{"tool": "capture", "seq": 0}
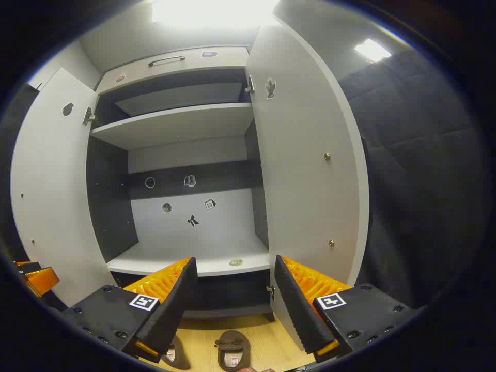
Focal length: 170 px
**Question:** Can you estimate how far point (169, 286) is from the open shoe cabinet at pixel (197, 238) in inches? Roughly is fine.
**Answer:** 19 inches

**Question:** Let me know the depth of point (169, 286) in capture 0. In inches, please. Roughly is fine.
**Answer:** 3 inches

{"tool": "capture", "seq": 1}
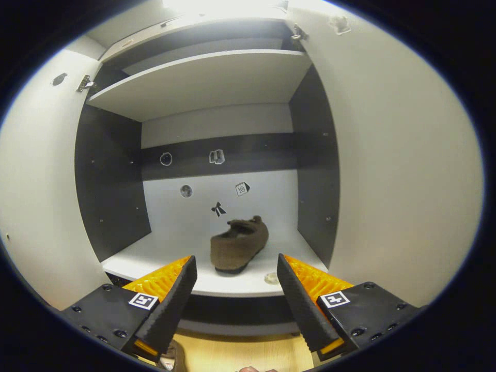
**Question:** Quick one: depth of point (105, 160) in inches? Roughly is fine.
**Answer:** 12 inches

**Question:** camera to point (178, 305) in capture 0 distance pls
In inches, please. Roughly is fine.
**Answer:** 3 inches

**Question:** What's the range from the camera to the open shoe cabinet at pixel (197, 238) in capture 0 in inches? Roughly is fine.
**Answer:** 21 inches

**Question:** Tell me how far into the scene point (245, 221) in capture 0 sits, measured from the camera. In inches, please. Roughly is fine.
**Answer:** 23 inches

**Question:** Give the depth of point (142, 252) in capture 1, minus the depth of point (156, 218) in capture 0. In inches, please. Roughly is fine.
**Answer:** -7 inches

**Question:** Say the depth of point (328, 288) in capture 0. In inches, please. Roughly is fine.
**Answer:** 3 inches

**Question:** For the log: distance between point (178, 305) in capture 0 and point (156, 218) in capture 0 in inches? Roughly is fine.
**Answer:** 21 inches

